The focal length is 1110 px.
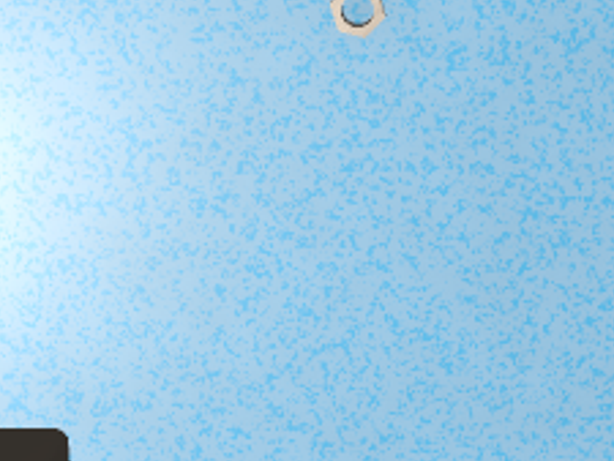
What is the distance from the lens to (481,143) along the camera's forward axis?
37.5 cm

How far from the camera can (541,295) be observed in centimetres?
39.2

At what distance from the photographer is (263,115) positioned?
378 mm

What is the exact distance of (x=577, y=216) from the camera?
15.02 inches

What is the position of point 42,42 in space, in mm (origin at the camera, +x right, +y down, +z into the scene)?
(-88, -63, 376)

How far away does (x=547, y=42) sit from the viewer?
0.362 meters

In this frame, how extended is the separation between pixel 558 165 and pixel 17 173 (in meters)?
0.186

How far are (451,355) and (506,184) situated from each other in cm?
6.7

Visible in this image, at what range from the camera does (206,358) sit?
0.411m

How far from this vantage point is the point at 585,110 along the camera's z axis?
0.369 metres

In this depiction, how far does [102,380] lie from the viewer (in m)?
0.417

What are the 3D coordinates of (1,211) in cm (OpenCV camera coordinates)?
(-10.6, -0.7, 39.8)
